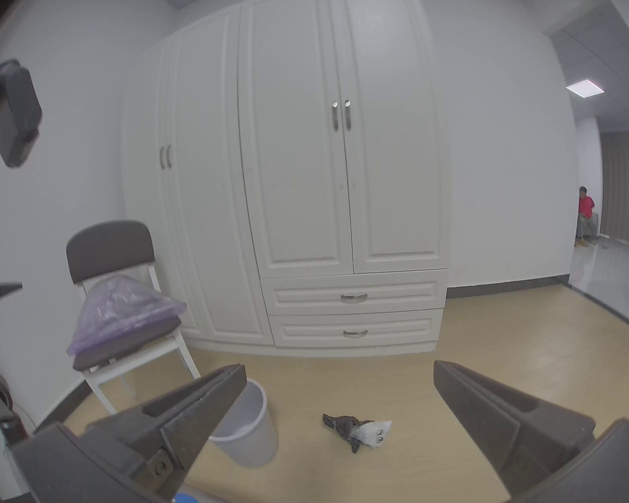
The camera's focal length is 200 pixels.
The spot at pixel (167, 329) sits 54.1 centimeters from the camera.
From the lens, the spot at pixel (241, 215) is about 81.4 centimeters away.
Going straight from the spot at pixel (293, 178) to the spot at pixel (167, 329) covers 66.5 centimeters.
The estimated depth of the spot at pixel (318, 265) from the camera is 81.4 centimeters.
The distance from the camera to the spot at pixel (293, 178) comes out to 74.6 centimeters.
The camera sees the spot at pixel (346, 376) at a depth of 80.2 centimeters.
Relative to the camera, the spot at pixel (168, 243) sits at a depth of 91.2 centimeters.
